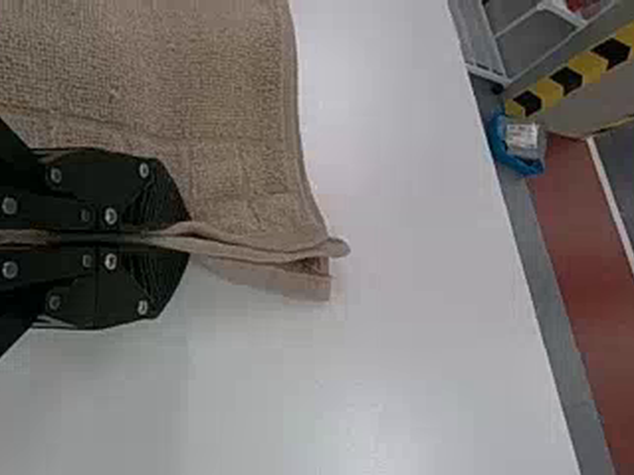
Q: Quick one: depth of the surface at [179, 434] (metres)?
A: Somewhere near 0.189 metres.
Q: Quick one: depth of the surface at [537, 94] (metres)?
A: Somewhere near 1.979 metres.
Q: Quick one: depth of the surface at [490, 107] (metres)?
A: Somewhere near 2.042 metres.
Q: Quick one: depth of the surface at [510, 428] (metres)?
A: Somewhere near 0.290 metres.
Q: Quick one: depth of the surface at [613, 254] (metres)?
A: Somewhere near 2.319 metres.
